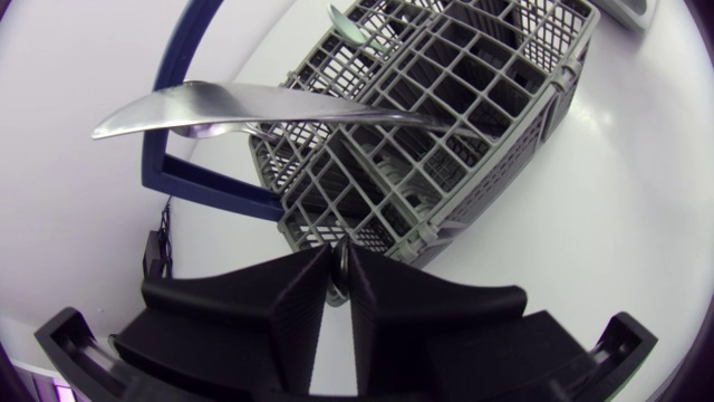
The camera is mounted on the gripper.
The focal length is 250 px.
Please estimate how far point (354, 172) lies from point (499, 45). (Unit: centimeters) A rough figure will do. 10 centimeters
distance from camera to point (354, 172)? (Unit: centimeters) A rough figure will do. 14 centimeters
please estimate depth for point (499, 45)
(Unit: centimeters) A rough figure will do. 9 centimeters
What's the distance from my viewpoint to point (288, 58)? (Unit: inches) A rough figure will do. 16 inches
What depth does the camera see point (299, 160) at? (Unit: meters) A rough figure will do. 0.15 meters
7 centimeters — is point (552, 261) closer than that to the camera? no
